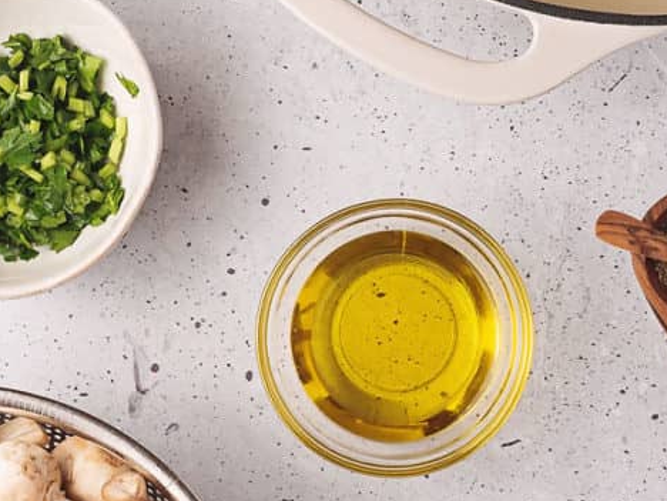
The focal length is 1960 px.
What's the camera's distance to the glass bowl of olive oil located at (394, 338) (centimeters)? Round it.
~73cm
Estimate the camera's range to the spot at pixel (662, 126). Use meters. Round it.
~0.71m
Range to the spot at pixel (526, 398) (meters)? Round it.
~0.72m
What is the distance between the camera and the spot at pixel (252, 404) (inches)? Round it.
~28in
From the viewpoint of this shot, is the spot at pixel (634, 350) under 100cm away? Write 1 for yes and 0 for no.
1
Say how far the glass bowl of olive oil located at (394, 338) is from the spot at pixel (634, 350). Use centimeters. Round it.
~9cm
